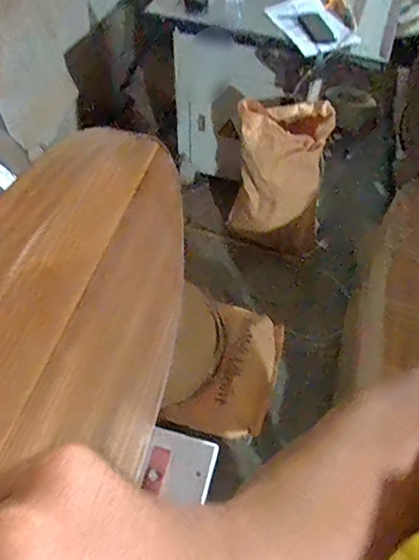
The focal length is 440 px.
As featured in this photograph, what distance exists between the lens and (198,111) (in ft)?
6.001

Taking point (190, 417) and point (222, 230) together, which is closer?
point (190, 417)

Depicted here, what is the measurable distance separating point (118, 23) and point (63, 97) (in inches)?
21.05

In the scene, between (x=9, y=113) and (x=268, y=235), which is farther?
(x=268, y=235)

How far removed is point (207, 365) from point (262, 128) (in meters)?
0.793

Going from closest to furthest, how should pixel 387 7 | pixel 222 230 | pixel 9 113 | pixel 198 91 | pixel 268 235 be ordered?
pixel 387 7 < pixel 9 113 < pixel 198 91 < pixel 268 235 < pixel 222 230

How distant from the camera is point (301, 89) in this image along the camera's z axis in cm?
154.7

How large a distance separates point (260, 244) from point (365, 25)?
0.919 metres

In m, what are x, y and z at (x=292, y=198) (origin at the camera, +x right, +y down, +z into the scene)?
(0.322, -0.314, 1.697)

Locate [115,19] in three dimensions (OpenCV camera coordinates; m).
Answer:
(-0.408, -1.132, 1.918)

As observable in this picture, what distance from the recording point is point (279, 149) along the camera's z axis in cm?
149.5

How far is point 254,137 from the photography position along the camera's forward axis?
4.927 ft

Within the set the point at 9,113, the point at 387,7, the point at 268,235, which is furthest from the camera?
the point at 268,235

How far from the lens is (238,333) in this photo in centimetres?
144.6

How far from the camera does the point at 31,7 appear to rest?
144.5 centimetres

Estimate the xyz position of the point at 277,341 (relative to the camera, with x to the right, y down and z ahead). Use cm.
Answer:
(23.3, 21.1, 151.4)

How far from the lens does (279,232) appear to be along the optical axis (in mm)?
1896

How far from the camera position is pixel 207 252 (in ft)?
6.776

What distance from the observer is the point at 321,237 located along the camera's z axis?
1961mm

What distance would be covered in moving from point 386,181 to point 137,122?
1330mm

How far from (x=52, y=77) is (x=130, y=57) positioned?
610mm

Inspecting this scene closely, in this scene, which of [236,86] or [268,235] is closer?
[236,86]

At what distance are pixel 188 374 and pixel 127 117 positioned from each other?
4.880ft
